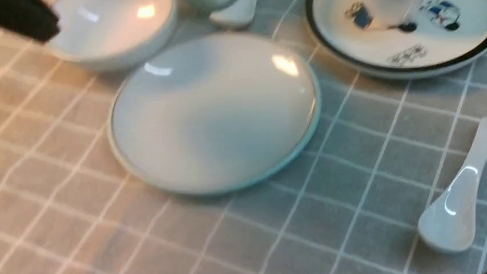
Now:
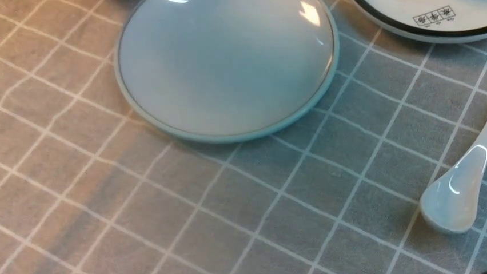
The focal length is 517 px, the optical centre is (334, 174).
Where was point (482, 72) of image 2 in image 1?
[461, 99]
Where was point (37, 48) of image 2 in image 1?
[34, 130]
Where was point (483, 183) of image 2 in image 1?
[478, 202]
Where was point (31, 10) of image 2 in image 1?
[27, 96]
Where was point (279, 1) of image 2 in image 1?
[262, 57]
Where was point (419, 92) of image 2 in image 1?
[403, 124]
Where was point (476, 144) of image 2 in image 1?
[466, 166]
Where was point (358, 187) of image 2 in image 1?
[356, 220]
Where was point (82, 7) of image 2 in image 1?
[76, 87]
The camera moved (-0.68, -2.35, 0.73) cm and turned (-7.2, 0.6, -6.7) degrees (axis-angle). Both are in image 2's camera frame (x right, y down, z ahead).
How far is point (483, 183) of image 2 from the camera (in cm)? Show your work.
In image 1: (478, 202)
Lens distortion: small
Without the rotation = (478, 202) rotated by (7.2, -0.6, 6.7) degrees = (472, 153)
Disparity in y = 153 - 183 = -30 px
Pixels from centre = 153 - 174 = -21 px
Depth = (focal length * move down - pixels from centre * move ahead) / disparity = (517 * (-2.35) - (-21) * 0.73) / (-30) = (-1214.95 - (-15.33)) / (-30) = -1199.62 / (-30) = 40.0 cm
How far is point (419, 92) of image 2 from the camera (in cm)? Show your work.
In image 1: (403, 124)
Lens distortion: small
Without the rotation = (403, 124) rotated by (7.2, -0.6, 6.7) degrees = (408, 66)
Disparity in y = 66 - 92 = -26 px
Pixels from centre = 66 - 174 = -108 px
Depth = (focal length * move down - pixels from centre * move ahead) / disparity = (517 * (-2.35) - (-108) * 0.73) / (-26) = (-1214.95 - (-78.84)) / (-26) = -1136.11 / (-26) = 43.7 cm
